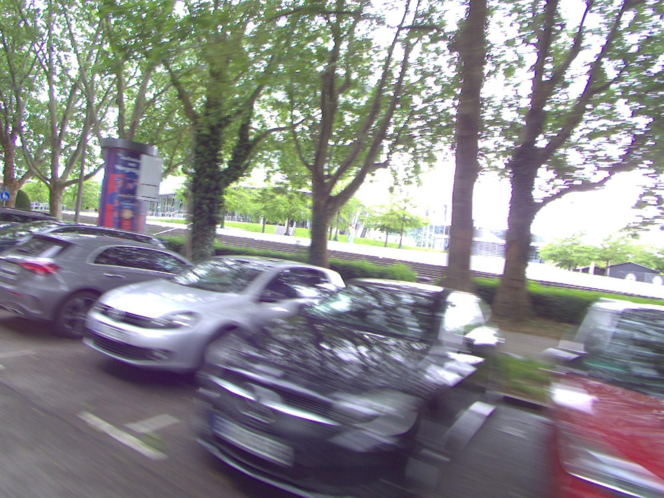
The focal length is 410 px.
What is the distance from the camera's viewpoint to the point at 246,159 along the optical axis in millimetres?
21444

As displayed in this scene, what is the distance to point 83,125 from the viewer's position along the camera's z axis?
30387 millimetres

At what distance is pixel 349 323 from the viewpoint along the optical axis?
495cm

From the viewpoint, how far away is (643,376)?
11.2 ft

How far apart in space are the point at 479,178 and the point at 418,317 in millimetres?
2741

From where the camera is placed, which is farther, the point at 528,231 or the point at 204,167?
the point at 204,167

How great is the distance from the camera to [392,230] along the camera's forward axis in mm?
54360

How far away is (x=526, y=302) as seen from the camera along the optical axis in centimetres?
1279

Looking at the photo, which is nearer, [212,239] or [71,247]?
[71,247]

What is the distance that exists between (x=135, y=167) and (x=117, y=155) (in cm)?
57

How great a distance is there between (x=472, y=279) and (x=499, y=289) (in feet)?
23.5

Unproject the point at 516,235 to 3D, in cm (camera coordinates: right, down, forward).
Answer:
(567, -40, 1275)

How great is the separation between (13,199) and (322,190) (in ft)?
90.9

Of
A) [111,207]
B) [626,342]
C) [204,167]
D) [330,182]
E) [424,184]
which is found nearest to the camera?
[626,342]

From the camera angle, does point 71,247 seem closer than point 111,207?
Yes

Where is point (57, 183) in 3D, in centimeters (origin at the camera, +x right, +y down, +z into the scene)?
(-1813, -417, 2690)

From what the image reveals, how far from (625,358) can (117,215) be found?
1258 centimetres

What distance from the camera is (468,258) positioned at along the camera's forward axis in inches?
261

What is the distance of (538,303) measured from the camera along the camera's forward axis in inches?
548

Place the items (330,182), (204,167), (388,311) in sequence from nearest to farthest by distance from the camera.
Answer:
1. (388,311)
2. (330,182)
3. (204,167)

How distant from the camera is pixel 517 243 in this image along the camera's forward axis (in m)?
12.7

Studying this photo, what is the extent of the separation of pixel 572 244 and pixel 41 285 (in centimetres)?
7821

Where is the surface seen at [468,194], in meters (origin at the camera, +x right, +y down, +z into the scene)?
(2.17, -0.84, 6.58)
